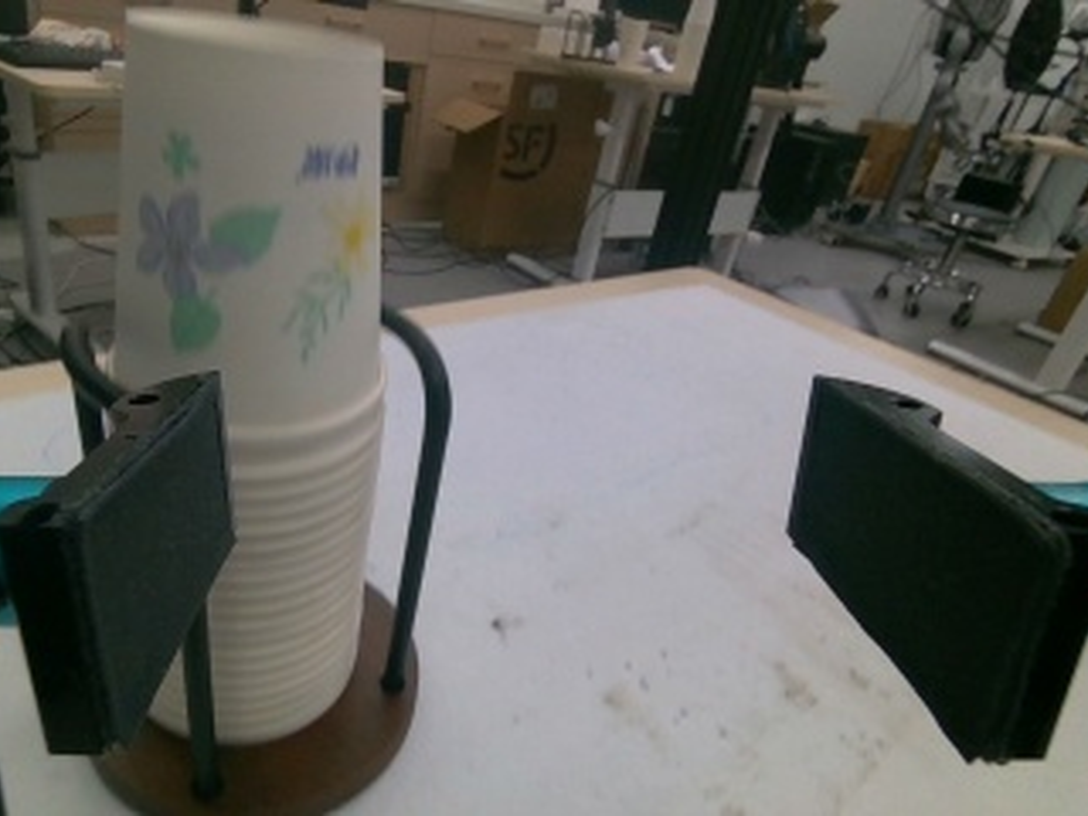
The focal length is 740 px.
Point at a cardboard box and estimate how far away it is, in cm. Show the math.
Pixel: (528, 144)
Endpoints: (521, 73), (521, 246)
Size in pixels = 246 - 73 = 173 px
True size ~ 62.0 cm
Depth = focal length * true size / size in pixels = 740 * 62.0 / 173 = 265.2 cm
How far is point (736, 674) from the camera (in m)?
0.286
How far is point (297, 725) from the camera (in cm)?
22.4
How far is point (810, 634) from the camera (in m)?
0.312
